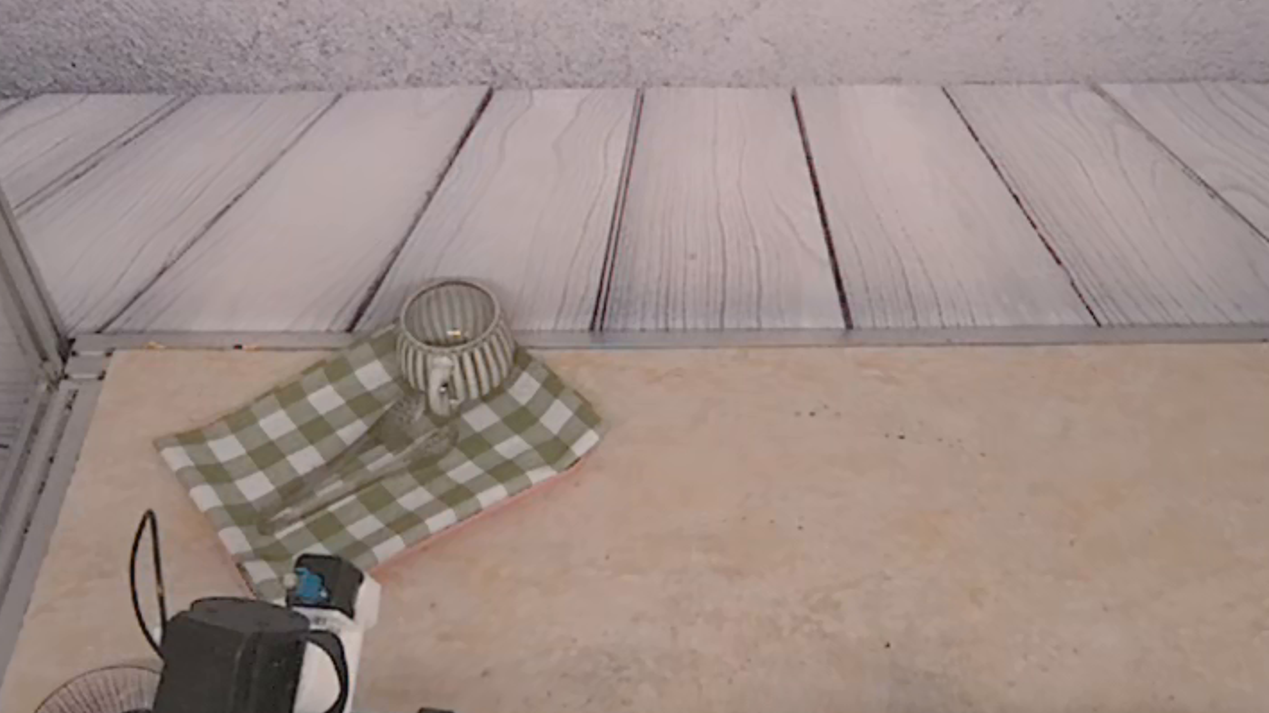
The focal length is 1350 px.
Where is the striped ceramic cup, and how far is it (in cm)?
(456, 348), 113.1 cm
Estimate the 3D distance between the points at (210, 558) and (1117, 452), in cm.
76.3
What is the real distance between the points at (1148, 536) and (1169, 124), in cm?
33.9
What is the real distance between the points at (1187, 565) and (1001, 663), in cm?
19.0
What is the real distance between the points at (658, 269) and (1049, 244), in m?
0.348
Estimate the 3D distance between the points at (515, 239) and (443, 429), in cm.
18.6
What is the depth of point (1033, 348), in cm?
123.9
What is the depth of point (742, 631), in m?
1.039
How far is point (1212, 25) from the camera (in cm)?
104.0
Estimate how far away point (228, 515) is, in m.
1.097
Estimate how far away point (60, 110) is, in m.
1.087
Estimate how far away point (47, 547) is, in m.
1.095
